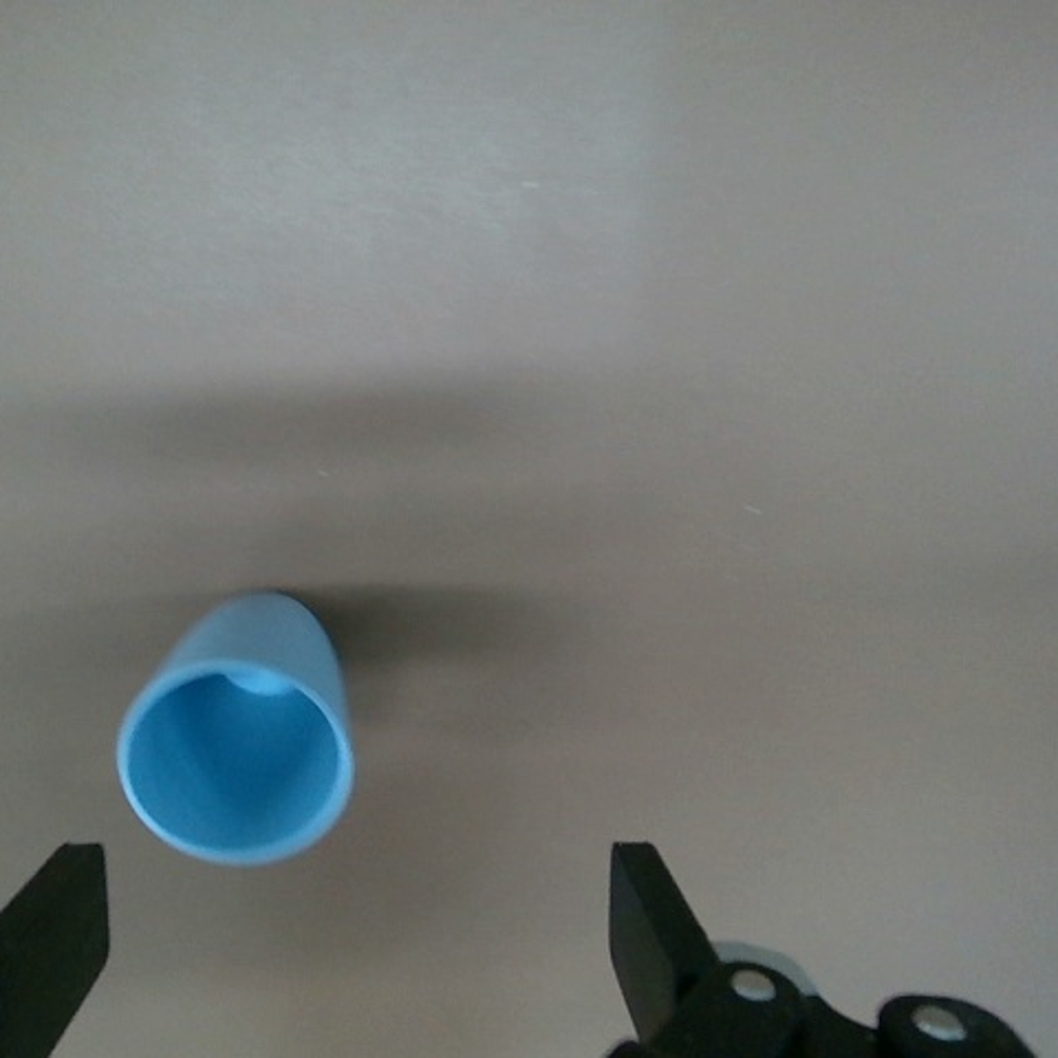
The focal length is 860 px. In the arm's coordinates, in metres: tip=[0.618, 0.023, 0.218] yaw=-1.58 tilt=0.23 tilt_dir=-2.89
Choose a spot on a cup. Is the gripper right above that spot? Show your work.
Cup: at (236, 735)
Spot straight below the gripper: (360, 523)
Error right in the image ~ -0.057 m
Error up in the image ~ -0.087 m
Image right, in the arm's axes = (cos(yaw), sin(yaw)) = (cos(-1.58), sin(-1.58)) = (-0.009, -1.000)
Image up, in the arm's axes = (-sin(yaw), cos(yaw)) = (1.000, -0.009)
Move = error right * image right + error up * image up = -0.057 * (-0.009, -1.000) + (-0.087) * (1.000, -0.009) = (-0.086, 0.058) m
New position = tip + move = (0.618, 0.023) + (-0.086, 0.058) = (0.532, 0.081) m
Distance to move = sqrt((-0.086)**2 + 0.058**2) = 0.104 m
Lined up (within 0.02 m)? 0.104 >= 0.02, so no
